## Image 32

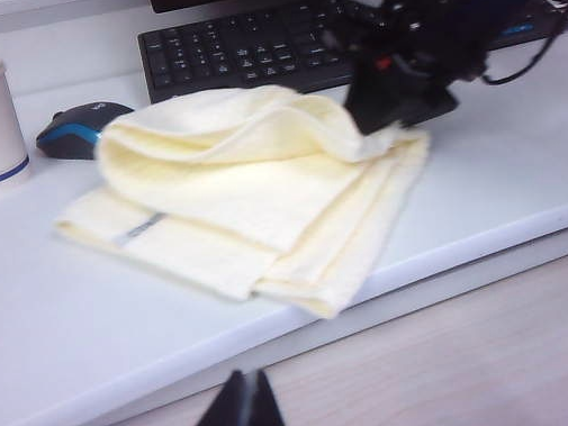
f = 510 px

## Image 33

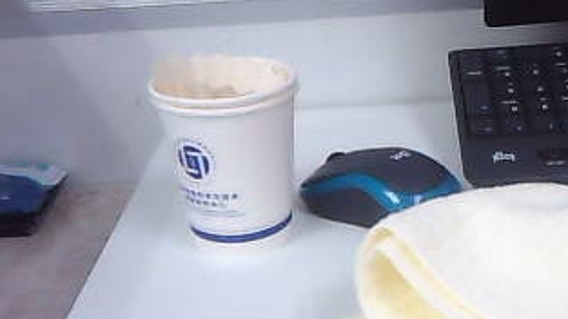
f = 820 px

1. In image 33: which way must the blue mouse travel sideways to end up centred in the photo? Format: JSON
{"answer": "left"}
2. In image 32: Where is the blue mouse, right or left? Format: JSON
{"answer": "left"}
